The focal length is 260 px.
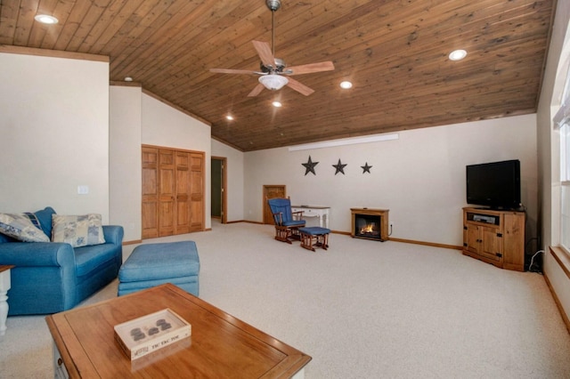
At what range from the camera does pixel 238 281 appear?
3.26 m

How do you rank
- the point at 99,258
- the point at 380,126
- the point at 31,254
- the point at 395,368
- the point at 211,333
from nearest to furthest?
the point at 211,333
the point at 395,368
the point at 31,254
the point at 99,258
the point at 380,126

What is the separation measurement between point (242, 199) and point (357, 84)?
578 cm

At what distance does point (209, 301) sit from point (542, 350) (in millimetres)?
2726

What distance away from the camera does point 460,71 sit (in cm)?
356

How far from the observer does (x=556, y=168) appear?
9.47 feet

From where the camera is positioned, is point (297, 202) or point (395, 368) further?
point (297, 202)

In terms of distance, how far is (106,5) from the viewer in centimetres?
293

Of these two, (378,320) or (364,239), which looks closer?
(378,320)

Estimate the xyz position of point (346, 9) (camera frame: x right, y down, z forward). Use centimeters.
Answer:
(65, -193, 284)

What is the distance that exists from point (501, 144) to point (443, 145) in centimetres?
87

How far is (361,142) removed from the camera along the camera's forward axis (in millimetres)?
6148

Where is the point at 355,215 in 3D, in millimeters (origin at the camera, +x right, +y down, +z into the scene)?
(1621, 602, 6059)

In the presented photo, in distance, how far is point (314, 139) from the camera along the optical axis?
22.7ft

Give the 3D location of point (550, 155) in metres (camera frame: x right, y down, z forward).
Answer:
(2.97, -0.38, 2.96)

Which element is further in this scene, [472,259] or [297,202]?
[297,202]

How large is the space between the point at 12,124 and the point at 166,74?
2.30m

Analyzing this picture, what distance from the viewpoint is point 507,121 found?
174 inches

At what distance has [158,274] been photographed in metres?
2.52

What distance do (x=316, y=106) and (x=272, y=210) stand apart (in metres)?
2.41

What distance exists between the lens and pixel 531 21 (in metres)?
2.71

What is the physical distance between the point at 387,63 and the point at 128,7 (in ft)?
10.6

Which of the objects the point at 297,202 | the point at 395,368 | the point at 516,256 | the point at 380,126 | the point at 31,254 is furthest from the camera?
the point at 297,202
